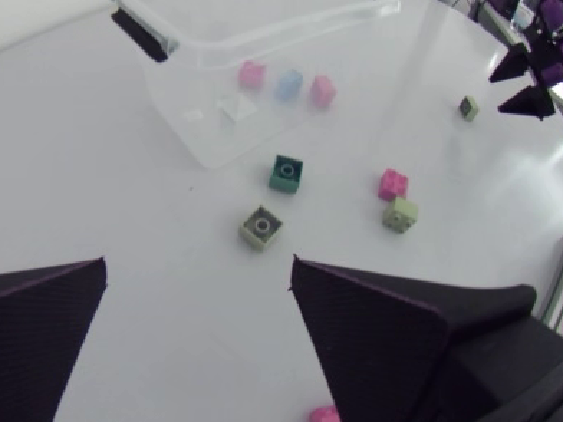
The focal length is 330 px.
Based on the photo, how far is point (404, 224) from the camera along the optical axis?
347 millimetres

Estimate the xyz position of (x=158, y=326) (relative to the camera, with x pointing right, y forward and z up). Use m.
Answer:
(-0.105, 0.265, -0.107)

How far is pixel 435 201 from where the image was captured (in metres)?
0.396

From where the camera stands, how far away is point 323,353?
89 millimetres

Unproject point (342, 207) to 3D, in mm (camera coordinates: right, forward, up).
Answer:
(69, 363, 3)

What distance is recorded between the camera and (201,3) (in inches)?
12.92

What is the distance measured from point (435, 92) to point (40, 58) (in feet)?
2.311

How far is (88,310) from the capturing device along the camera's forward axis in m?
0.082

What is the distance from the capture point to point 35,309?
54 mm

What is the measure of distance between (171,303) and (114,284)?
0.059 metres

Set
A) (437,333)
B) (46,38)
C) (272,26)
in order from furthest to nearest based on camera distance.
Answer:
(46,38) → (272,26) → (437,333)

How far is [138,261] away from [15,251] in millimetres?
143

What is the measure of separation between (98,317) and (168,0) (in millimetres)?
349

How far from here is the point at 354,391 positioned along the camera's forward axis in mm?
73

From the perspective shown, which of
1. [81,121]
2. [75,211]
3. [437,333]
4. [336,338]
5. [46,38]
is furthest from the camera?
[46,38]

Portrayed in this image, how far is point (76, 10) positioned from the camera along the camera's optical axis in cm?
45.4

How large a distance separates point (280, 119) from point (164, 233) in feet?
0.605

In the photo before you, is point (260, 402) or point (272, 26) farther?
point (260, 402)

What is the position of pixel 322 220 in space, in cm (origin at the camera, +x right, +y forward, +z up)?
(4.5, 35.1, -1.0)

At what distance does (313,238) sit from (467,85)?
1.689 feet

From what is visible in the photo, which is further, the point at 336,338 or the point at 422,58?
the point at 422,58

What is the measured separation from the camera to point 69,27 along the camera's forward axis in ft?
1.463

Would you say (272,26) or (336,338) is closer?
(336,338)
